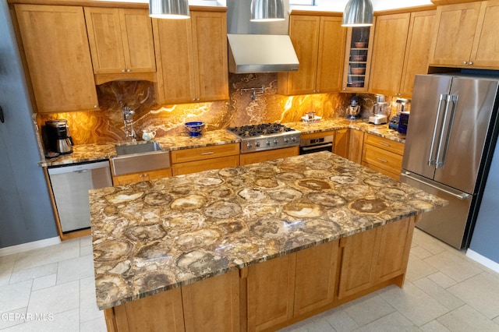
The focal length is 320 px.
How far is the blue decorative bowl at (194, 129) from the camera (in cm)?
432.4
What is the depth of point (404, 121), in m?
4.221
